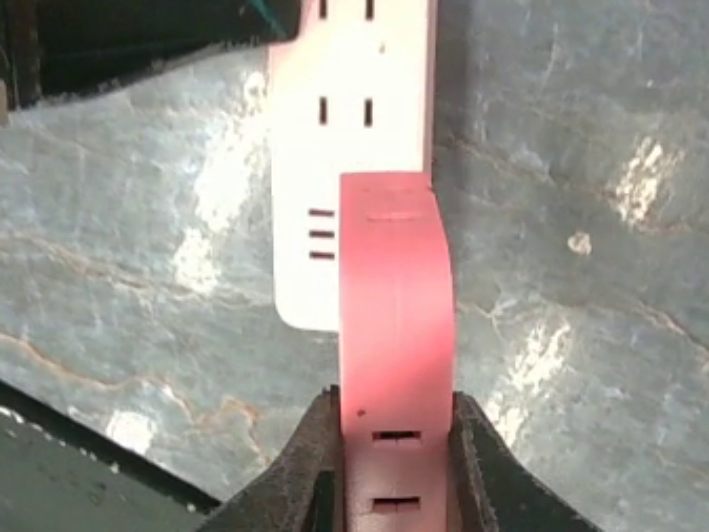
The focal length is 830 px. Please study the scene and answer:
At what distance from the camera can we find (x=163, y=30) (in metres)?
0.193

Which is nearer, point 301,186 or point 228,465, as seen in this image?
point 301,186

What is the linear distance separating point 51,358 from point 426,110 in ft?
0.560

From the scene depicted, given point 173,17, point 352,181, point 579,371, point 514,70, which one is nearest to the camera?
point 352,181

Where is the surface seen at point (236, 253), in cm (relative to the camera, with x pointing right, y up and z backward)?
(-3.9, 0.4, -27.7)

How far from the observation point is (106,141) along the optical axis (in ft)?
0.909

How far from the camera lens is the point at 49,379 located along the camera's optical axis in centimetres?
30.9

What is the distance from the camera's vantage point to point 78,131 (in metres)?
0.278

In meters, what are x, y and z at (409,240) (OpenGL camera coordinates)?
(0.008, 0.004, -0.124)

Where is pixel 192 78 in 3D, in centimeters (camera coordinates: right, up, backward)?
(-5.0, 5.8, -26.4)

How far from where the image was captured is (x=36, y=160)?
285 mm

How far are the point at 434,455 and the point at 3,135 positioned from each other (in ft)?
0.752

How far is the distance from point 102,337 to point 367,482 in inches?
8.64

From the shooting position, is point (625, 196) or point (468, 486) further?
point (625, 196)

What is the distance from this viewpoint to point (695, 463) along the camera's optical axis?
26.0cm

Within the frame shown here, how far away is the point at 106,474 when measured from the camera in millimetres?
314

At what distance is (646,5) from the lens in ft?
0.745

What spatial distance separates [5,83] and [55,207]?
0.447 feet

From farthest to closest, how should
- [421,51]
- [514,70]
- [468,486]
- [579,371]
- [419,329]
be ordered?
[579,371], [514,70], [421,51], [419,329], [468,486]

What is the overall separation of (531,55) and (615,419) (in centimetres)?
11.9

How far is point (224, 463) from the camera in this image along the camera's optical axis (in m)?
0.302

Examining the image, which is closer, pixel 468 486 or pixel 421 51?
pixel 468 486
